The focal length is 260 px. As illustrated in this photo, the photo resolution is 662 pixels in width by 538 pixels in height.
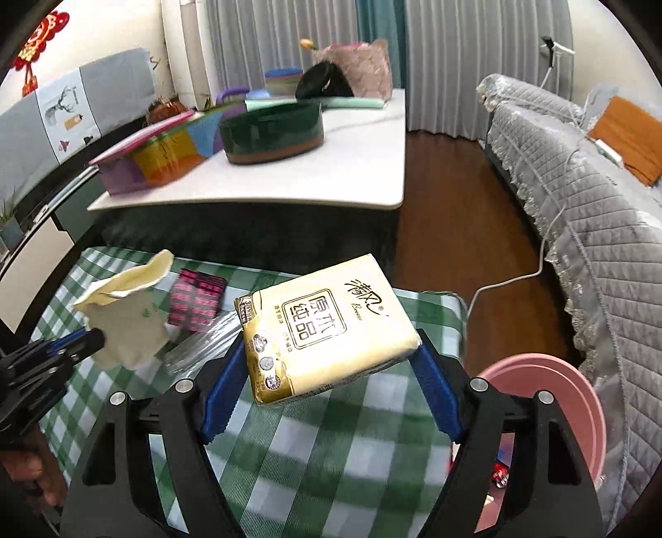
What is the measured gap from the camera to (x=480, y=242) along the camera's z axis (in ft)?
2.519

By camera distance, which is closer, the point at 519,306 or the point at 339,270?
the point at 339,270

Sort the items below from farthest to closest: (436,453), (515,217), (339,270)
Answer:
(515,217) > (436,453) > (339,270)

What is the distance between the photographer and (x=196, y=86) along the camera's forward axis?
4.259 ft

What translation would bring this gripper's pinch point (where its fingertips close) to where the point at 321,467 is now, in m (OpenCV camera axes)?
(-0.008, 0.108, 0.017)

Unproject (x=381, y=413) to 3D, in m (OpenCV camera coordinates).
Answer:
(0.040, 0.111, 0.174)

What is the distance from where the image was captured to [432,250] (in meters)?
0.757

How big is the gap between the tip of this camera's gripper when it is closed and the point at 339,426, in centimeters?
9.2

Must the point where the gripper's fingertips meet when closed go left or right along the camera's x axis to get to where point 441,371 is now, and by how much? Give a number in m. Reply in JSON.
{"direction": "right", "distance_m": 0.038}

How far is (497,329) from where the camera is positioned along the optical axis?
534 millimetres

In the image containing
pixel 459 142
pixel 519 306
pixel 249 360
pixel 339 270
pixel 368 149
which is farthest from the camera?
pixel 459 142

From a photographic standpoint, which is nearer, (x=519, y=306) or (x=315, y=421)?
(x=315, y=421)

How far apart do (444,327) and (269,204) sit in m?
0.202

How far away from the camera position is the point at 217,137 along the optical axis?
347 mm

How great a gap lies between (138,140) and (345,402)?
15.48 inches

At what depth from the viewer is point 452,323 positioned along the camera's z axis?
227mm

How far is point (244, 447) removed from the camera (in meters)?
0.158

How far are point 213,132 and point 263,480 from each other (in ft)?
1.482

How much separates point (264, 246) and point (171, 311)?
0.406 ft

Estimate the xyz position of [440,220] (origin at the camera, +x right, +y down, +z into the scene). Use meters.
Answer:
(0.405, -0.187, 0.864)

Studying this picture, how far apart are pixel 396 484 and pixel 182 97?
2.141 meters

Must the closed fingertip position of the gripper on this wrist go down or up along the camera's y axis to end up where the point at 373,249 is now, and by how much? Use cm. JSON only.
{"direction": "up", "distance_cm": 5.7}

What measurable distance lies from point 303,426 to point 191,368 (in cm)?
12.5

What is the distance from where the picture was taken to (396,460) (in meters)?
0.144

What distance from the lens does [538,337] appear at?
48.9cm

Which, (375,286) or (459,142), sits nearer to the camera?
(375,286)

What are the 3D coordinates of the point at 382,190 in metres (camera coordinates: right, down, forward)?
(0.045, -0.071, 0.212)
